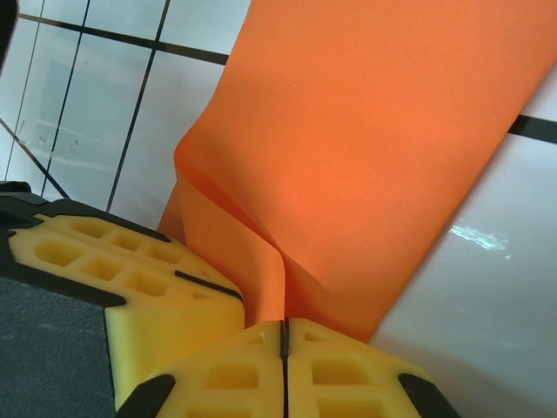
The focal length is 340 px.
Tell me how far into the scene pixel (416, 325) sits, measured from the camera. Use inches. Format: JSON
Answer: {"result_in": 3.0}
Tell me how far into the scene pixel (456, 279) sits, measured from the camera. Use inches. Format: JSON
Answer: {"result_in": 2.9}
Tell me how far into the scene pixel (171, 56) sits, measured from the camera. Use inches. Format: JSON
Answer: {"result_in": 5.9}
